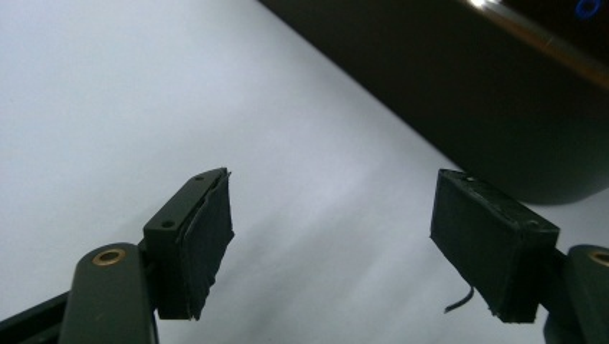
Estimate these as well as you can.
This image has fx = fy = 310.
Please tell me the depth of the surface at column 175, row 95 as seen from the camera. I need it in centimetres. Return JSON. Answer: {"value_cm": 18.2}
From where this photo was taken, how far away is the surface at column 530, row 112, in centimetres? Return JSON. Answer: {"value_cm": 12.7}
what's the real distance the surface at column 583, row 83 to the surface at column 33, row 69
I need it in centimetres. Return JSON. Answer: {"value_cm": 27.4}
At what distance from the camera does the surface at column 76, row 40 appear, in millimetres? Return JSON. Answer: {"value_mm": 200}
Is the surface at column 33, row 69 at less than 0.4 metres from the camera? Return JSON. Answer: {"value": true}
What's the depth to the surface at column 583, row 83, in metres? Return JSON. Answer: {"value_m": 0.108}
